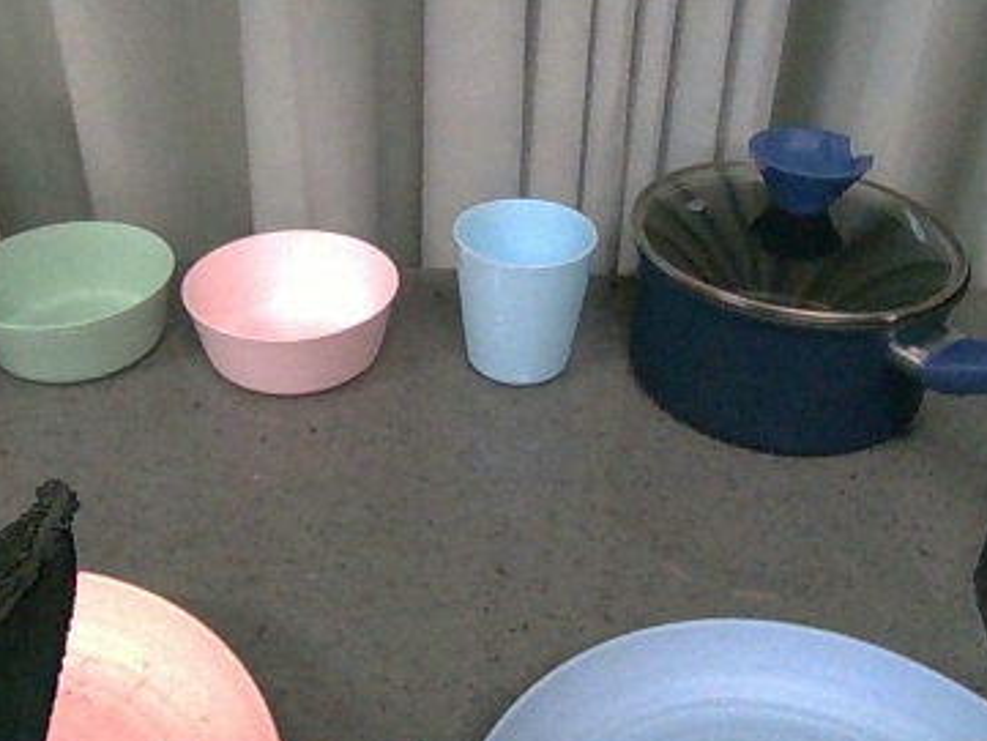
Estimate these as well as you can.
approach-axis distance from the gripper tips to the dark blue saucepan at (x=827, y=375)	34 centimeters
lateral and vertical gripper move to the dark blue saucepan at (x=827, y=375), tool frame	Right by 18 centimeters, down by 22 centimeters
